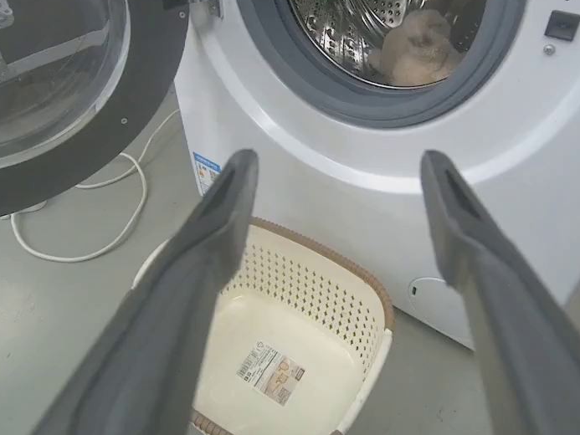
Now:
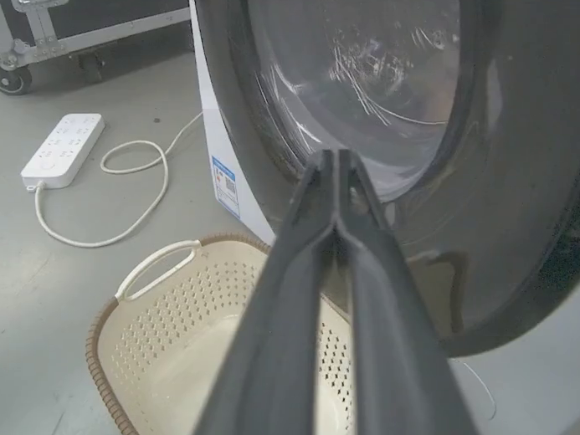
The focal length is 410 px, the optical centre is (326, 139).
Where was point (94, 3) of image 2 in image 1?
[40, 22]
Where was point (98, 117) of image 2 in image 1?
hidden
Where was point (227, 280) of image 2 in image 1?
hidden
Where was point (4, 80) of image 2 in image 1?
out of view
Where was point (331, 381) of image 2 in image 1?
[342, 335]
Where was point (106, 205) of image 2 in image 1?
[88, 219]
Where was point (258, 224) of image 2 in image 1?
hidden
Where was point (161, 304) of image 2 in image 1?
hidden
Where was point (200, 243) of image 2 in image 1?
hidden
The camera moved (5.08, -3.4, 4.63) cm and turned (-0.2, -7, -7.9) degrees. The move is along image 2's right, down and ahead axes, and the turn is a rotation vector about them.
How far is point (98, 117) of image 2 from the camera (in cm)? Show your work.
Match in image 1: hidden, so can't triangulate
Depth ~ 100.9 cm
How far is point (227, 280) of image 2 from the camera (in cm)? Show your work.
Match in image 1: hidden, so can't triangulate
Depth ~ 59.9 cm
